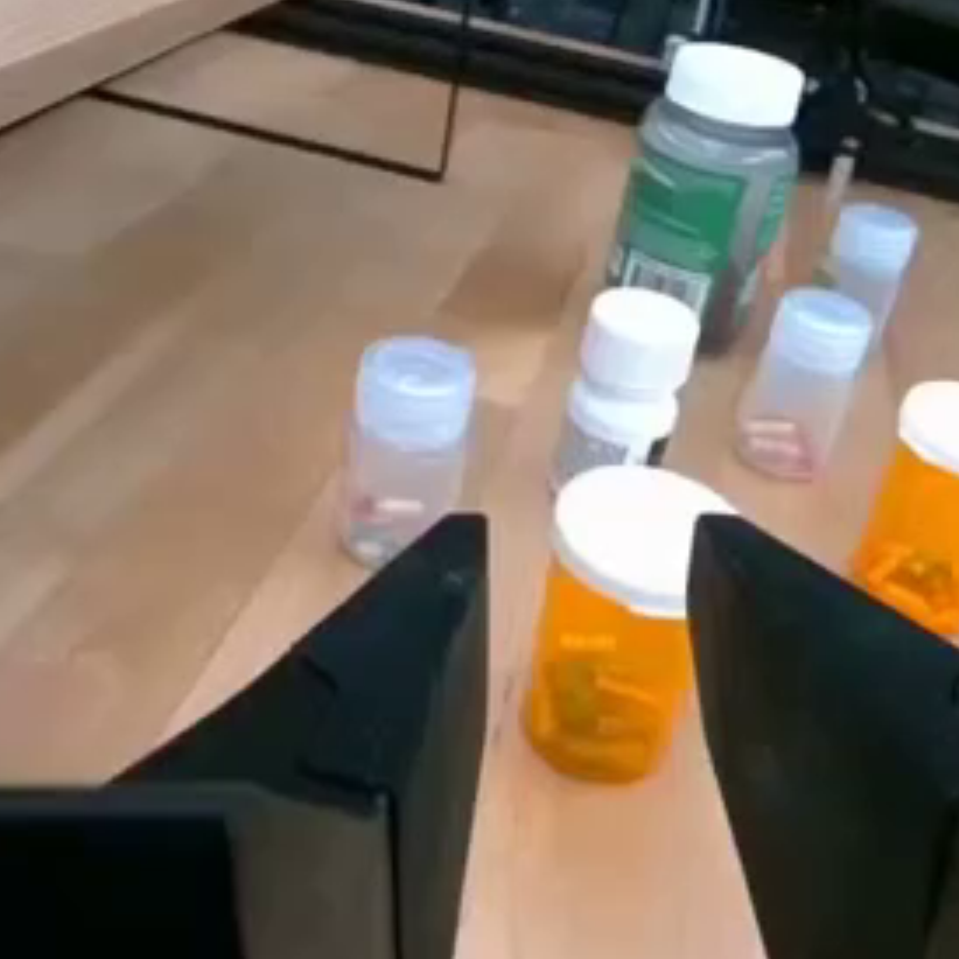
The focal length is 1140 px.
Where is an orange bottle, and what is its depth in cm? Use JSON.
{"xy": [614, 628], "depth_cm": 24.8}
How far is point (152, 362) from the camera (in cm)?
40.4
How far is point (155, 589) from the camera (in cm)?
30.5
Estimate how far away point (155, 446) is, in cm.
36.0
